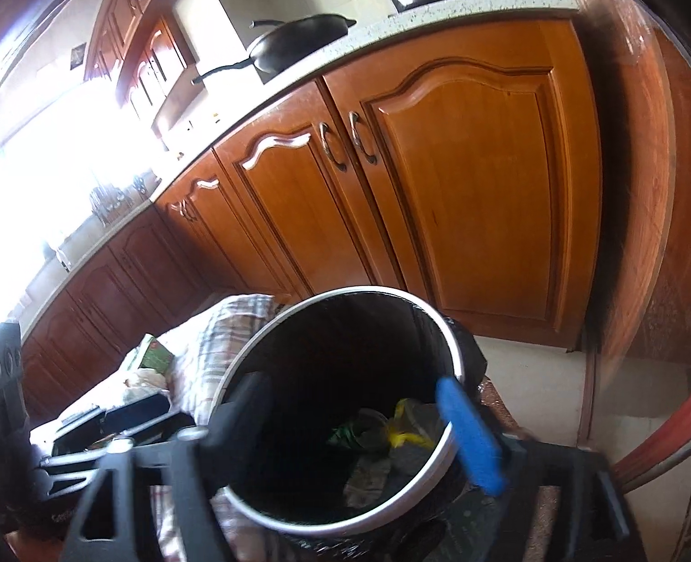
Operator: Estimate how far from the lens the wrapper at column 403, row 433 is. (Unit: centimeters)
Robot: 19.7 centimeters
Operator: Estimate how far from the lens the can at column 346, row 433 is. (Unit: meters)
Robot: 0.257 meters
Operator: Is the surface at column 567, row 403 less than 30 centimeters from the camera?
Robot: No
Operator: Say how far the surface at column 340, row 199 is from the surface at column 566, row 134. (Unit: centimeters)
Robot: 47.4 centimeters
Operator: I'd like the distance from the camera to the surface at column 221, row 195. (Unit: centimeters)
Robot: 84.5 centimeters
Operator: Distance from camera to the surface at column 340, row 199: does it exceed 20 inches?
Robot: Yes
